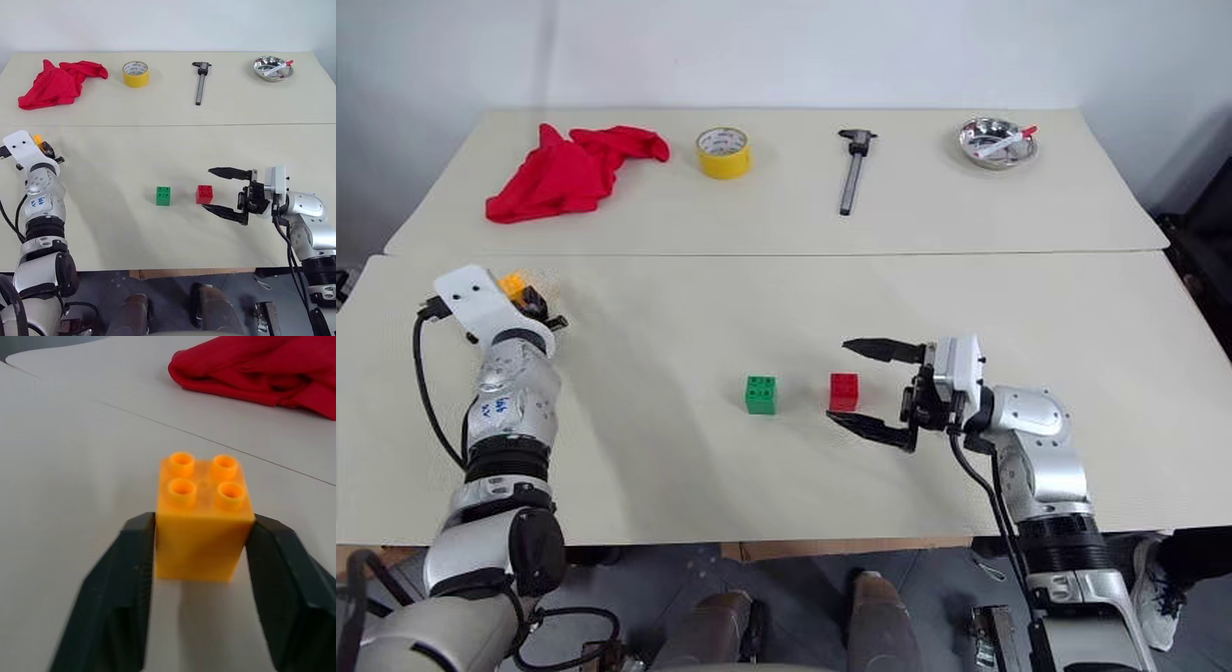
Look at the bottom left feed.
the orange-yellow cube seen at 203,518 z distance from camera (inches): 3
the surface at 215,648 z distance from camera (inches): 3
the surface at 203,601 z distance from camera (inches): 4
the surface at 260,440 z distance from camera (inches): 8
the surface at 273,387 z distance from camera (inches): 10
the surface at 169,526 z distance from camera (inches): 4
